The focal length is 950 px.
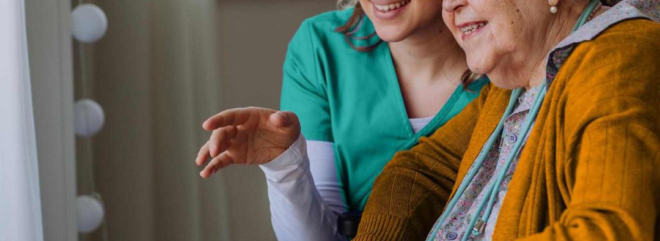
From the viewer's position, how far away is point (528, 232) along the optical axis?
3.51 feet

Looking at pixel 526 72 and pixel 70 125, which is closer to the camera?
pixel 526 72

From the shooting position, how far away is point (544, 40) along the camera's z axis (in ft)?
3.94

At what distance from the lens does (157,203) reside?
2567 millimetres

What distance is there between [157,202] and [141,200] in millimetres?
54

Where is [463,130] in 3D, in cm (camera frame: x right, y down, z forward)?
(21, 2, 146)

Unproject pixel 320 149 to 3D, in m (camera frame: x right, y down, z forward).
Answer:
(-0.02, 0.05, 1.61)

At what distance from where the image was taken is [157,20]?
2498 millimetres

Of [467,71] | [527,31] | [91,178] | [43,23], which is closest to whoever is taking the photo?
[527,31]

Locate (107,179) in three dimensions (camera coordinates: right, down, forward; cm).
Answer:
(-58, 15, 253)

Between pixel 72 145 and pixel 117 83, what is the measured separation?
1.61ft

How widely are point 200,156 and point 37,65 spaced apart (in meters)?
0.75

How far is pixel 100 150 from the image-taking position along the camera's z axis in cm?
251

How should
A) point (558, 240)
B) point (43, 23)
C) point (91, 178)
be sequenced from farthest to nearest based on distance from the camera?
point (91, 178) → point (43, 23) → point (558, 240)

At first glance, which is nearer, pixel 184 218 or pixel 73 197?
pixel 73 197

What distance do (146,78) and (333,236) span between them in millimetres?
1077

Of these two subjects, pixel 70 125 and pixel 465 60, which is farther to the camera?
pixel 70 125

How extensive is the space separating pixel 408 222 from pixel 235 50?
142cm

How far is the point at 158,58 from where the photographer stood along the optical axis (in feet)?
8.23

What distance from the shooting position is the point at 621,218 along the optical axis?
91cm

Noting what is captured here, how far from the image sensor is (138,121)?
2.49 meters

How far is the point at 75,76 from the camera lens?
95.4 inches

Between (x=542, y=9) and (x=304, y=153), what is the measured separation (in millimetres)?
438
